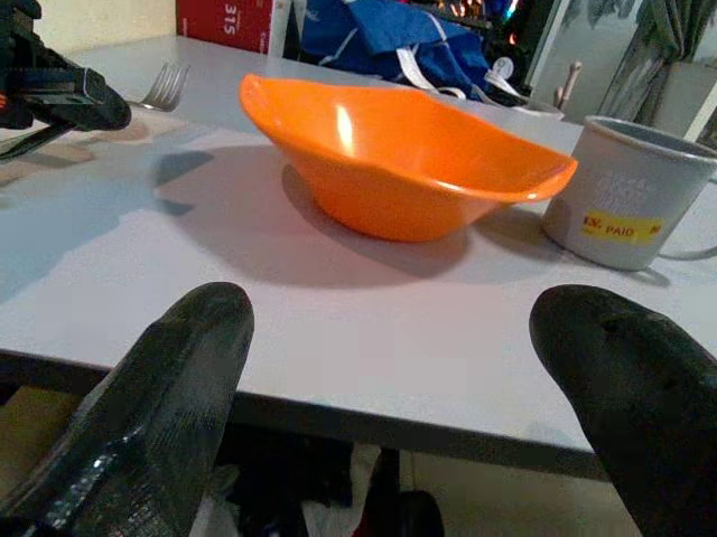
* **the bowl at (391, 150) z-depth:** 329 millimetres
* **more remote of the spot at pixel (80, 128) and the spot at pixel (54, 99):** the spot at pixel (80, 128)
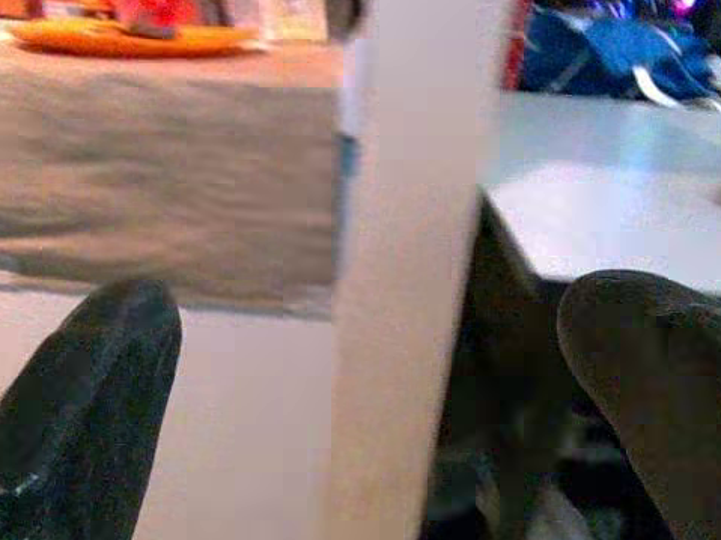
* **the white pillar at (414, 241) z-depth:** 464 millimetres
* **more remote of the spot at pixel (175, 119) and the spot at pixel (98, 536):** the spot at pixel (175, 119)
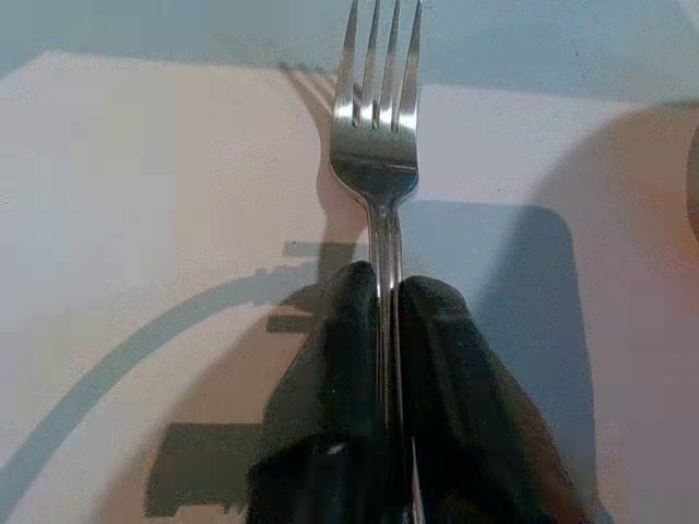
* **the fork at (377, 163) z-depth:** 127 millimetres
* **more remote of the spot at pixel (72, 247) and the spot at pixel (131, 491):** the spot at pixel (72, 247)
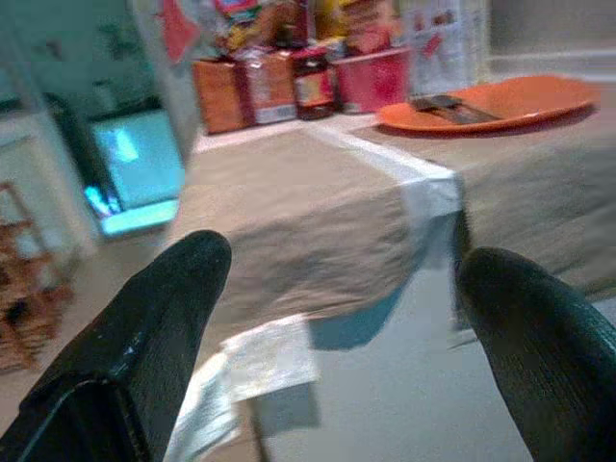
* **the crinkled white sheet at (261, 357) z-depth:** 304 millimetres
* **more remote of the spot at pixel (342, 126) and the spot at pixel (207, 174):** the spot at pixel (342, 126)
